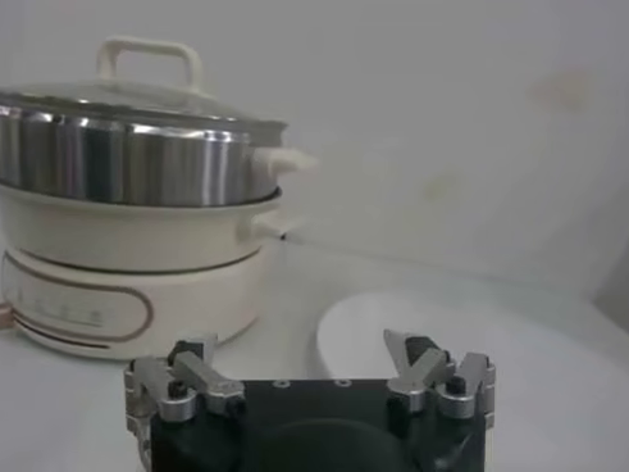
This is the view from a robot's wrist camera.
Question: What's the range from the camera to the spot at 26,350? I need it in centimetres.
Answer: around 36.5 centimetres

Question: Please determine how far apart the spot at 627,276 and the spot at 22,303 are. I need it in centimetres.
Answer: around 86.9 centimetres

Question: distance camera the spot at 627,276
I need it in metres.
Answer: around 0.738 metres

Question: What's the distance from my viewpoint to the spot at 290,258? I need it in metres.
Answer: around 0.707 metres

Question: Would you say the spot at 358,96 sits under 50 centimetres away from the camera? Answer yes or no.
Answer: no

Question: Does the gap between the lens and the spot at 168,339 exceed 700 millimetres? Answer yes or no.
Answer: no

